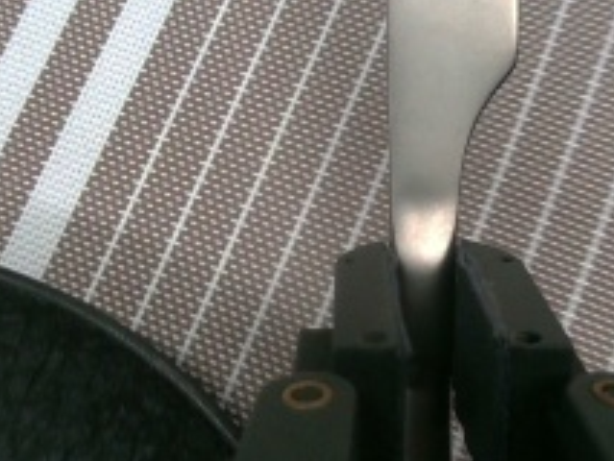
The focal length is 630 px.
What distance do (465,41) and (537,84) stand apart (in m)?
0.07

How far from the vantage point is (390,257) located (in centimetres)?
9.7

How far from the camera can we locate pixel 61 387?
12.5 centimetres

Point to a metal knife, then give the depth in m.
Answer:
[445,87], 0.093 m

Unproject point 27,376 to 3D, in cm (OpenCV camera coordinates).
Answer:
(-5.4, 2.8, 12.6)

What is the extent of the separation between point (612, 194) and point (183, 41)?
10.9 centimetres

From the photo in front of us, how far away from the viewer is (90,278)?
0.15m

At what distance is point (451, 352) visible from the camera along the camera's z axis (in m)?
0.10

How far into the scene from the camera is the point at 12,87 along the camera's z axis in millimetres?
160

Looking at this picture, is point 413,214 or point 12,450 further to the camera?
point 12,450

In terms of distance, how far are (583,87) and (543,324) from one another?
91 millimetres

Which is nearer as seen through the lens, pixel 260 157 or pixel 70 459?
pixel 70 459

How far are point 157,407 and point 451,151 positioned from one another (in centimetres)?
7.3

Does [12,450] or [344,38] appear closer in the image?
[12,450]

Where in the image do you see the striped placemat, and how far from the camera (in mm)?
[113,99], 157 mm

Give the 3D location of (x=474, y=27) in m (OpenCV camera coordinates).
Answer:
(0.025, -0.030, 0.091)

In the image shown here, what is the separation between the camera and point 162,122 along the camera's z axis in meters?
0.15

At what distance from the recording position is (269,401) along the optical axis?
0.07 m

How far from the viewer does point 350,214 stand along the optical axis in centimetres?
14.5
